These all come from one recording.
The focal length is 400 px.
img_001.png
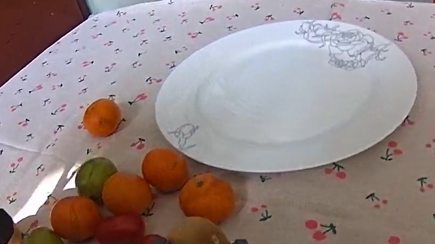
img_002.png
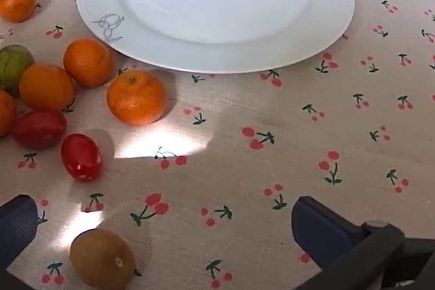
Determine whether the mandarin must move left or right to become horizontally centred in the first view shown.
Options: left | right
right
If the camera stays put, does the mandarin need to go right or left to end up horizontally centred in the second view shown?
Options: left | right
right
